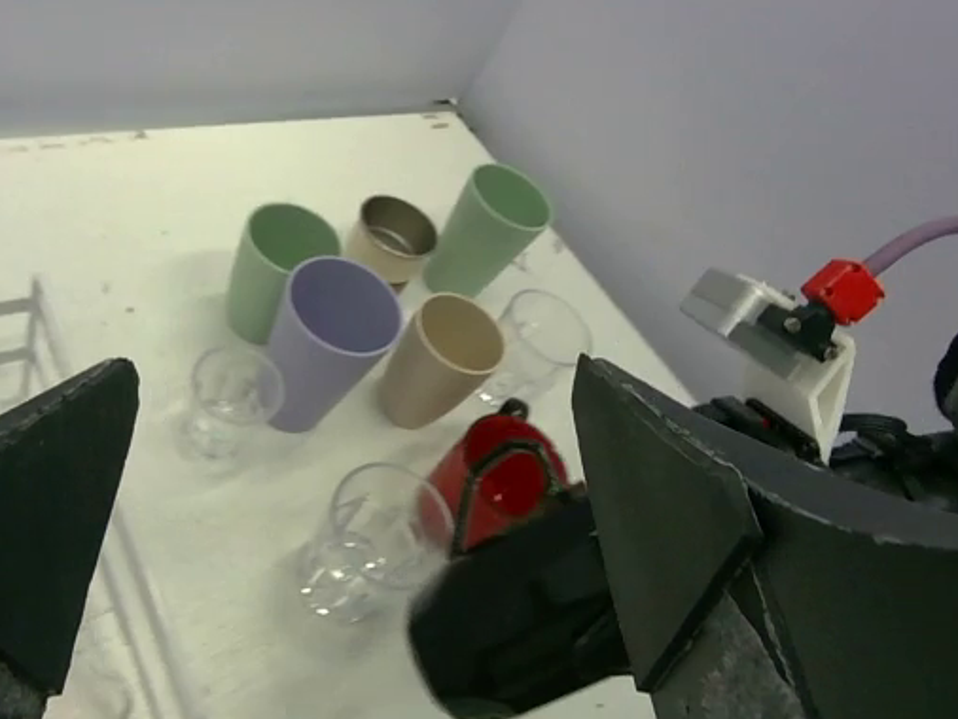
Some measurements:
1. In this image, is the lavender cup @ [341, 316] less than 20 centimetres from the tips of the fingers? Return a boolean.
false
